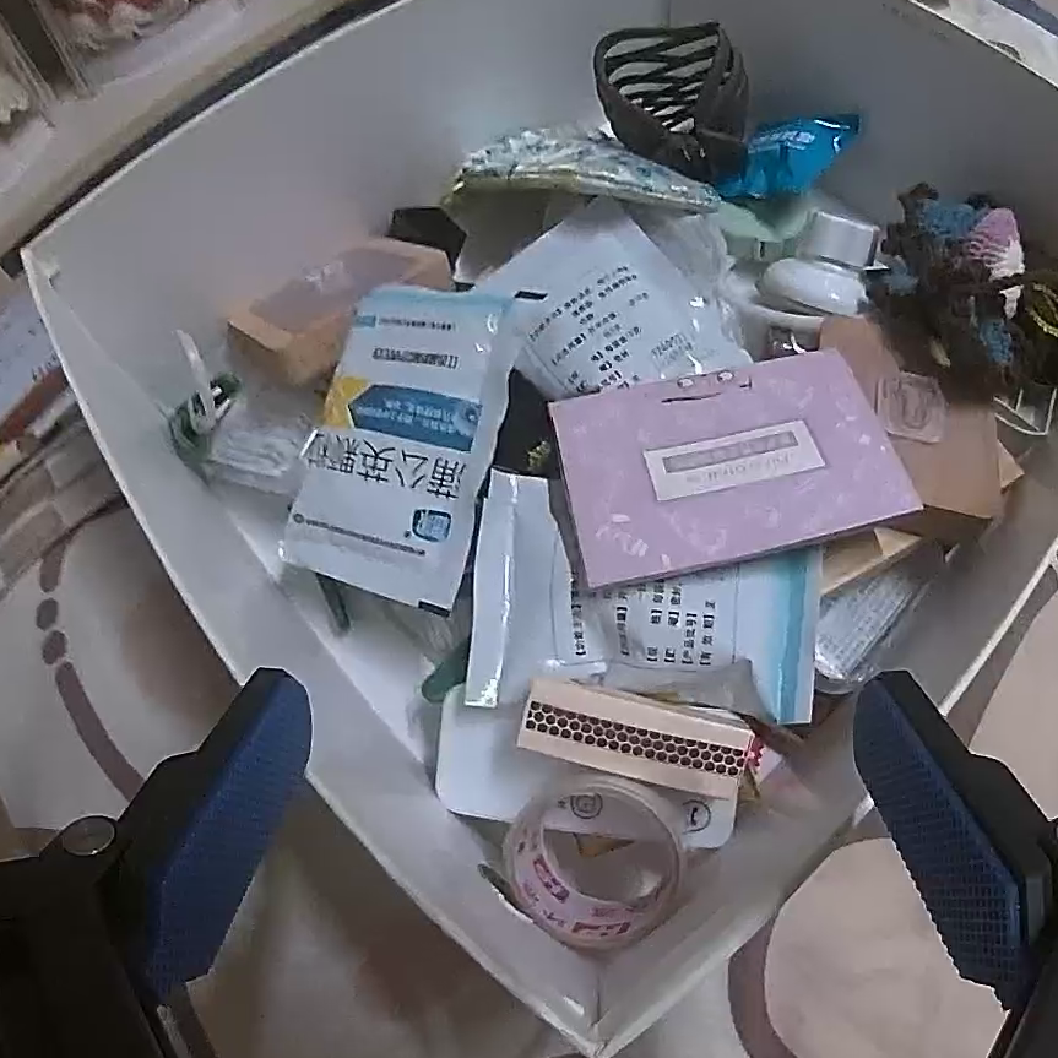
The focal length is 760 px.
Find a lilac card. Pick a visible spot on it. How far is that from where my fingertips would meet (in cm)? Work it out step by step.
Where the fingertips would meet: pixel (591, 684), depth: about 12.9 cm
Lilac card: pixel (727, 466), depth: about 20.7 cm
Forward = object depth - fingertip depth = 20.7 - 12.9 = 7.8 cm
Right of the fingertips: about 3.8 cm
Down from the fingertips: about -3.9 cm
Total distance = sqrt(forward^2 + right^2 + down^2) = sqrt(7.8^2 + 3.8^2 + (-3.9)^2) = 9.5 cm
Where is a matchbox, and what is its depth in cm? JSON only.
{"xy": [641, 728], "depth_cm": 17.4}
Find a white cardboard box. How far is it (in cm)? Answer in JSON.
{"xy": [186, 243], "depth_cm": 23.2}
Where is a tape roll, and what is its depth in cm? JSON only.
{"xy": [598, 871], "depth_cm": 19.1}
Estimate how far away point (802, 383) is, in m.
0.222
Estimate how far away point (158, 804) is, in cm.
7.1
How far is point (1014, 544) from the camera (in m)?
0.168
